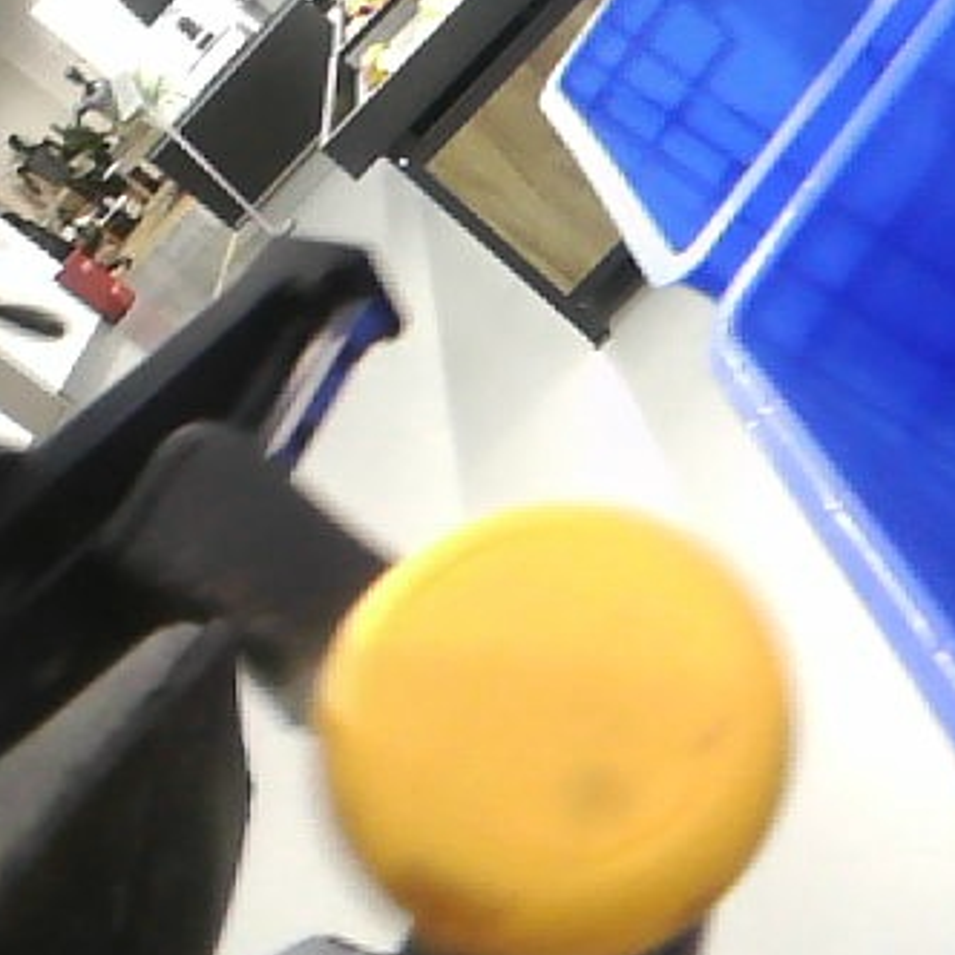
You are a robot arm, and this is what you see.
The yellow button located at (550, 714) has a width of 3.6 centimetres.
